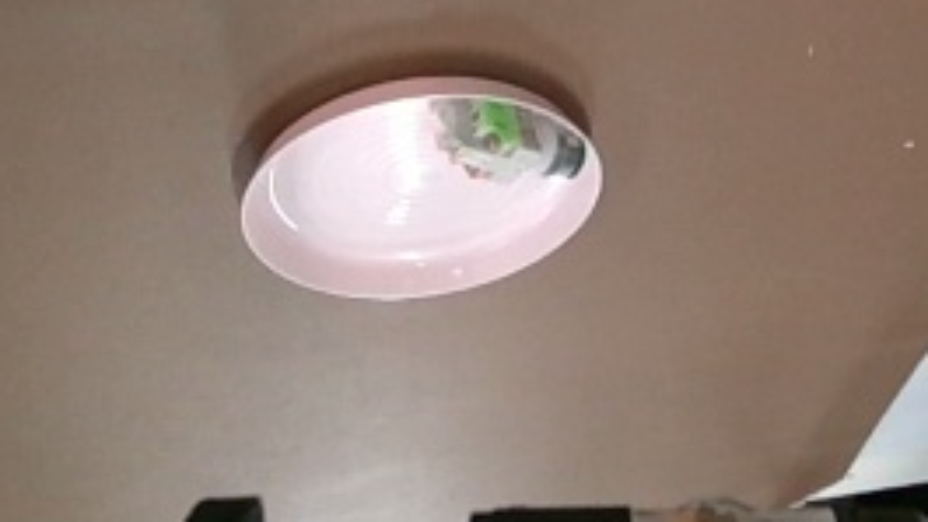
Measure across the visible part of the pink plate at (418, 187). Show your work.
Actual size ~ 17.7 cm
Edge pixels: (244, 217), (597, 158)
Size in the image = sqrt((597 - 244)**2 + (217 - 158)**2) = 358 px
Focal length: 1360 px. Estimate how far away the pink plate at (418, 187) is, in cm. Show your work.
Distance = focal length * actual size / size in the image = 1360 * 17.7 / 358 = 67.2 cm
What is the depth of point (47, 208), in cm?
65.2
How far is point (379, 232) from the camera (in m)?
0.721
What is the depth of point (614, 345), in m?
0.909
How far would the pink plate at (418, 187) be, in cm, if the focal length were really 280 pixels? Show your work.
Distance = focal length * actual size / size in the image = 280 * 17.7 / 358 = 13.8 cm
